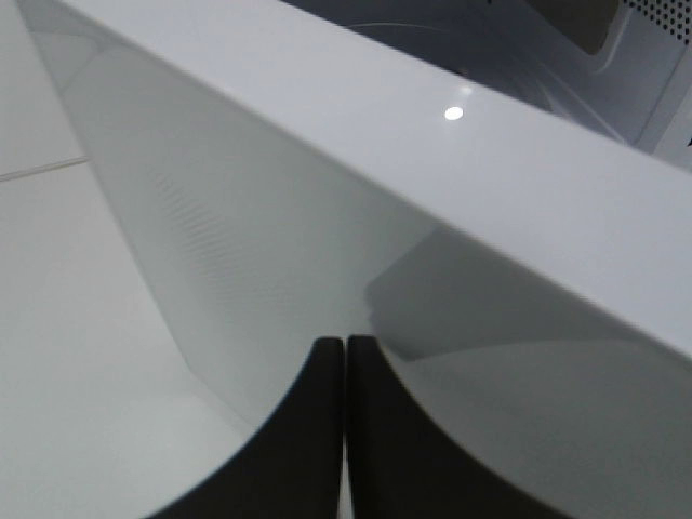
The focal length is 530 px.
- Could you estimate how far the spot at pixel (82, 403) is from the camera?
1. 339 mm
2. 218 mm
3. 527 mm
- 1
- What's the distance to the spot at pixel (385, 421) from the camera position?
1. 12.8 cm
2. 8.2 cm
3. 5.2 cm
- 2
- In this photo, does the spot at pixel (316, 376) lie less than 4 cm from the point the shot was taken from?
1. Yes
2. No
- 2
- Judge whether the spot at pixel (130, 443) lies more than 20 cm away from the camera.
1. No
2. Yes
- 2
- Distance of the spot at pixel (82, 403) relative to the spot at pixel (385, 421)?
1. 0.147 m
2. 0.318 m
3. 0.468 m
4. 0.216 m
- 2
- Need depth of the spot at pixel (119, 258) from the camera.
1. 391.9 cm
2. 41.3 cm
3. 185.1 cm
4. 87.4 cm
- 2
